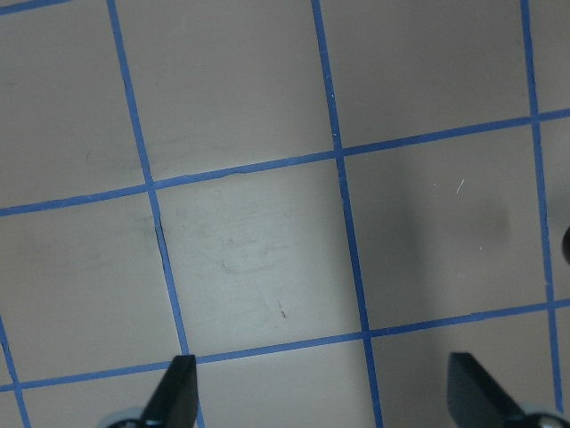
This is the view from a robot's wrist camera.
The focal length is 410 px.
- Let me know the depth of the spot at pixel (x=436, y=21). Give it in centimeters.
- 48.7 cm
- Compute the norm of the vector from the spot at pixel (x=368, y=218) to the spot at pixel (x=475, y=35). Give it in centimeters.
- 25.1 cm
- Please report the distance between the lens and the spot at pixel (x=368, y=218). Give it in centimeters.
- 52.1 cm
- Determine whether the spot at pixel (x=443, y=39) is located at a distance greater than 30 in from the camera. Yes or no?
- no
